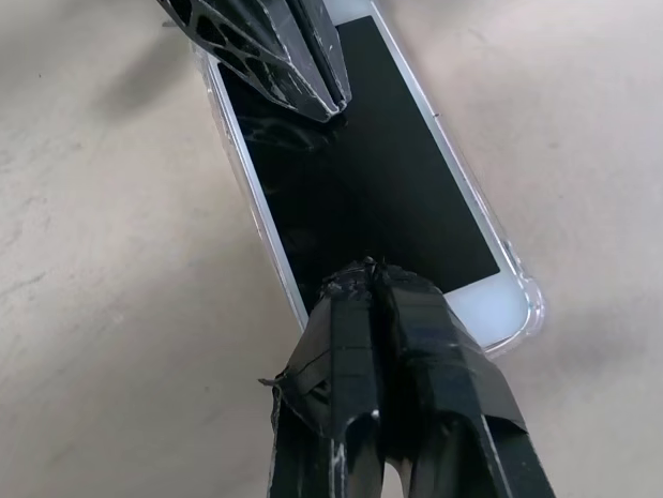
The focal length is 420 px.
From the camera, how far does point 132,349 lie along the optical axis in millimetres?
110

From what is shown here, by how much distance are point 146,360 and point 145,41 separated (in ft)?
0.33

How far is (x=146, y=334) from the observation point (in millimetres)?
111

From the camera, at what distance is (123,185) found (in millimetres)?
124

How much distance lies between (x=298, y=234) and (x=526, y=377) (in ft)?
0.23

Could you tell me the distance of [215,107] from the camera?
0.415 ft

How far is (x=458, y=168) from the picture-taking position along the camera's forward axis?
0.12 meters

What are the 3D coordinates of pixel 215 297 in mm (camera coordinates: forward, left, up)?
(113, 31, -13)

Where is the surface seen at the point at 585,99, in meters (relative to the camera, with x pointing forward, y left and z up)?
(0.130, -0.078, 0.046)

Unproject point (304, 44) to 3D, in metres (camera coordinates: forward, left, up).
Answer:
(0.104, 0.007, 0.051)

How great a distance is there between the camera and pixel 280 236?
115 mm

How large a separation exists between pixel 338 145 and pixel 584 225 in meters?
0.07

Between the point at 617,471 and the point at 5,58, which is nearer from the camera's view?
the point at 617,471

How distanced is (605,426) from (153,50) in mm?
169

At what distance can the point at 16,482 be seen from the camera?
10.2 centimetres

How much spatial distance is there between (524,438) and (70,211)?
12.7 cm

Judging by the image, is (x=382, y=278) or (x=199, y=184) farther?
(x=199, y=184)

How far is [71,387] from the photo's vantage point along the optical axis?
0.11m

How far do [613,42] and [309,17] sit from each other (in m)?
0.10

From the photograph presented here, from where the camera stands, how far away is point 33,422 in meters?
0.11
